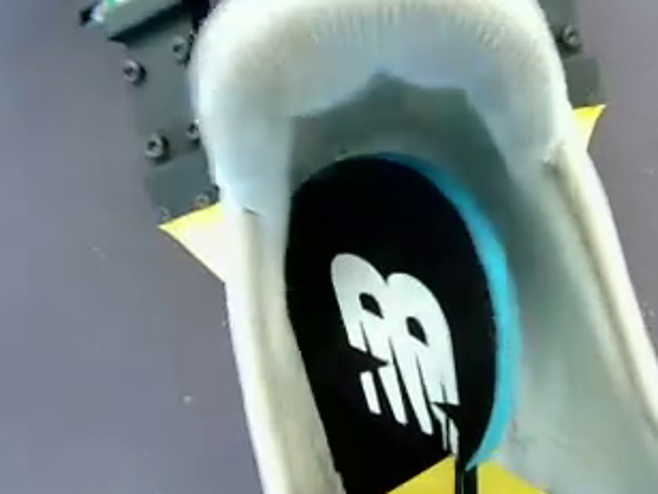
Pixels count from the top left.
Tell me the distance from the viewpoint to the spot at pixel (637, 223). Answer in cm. 14.1 cm
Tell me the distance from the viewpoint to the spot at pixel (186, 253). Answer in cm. 17.1 cm
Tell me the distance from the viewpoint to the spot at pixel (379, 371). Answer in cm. 10.6 cm
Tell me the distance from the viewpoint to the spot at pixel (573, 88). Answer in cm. 9.3 cm
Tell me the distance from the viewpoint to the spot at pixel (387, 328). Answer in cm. 10.4 cm
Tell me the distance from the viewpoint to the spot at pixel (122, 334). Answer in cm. 17.6 cm
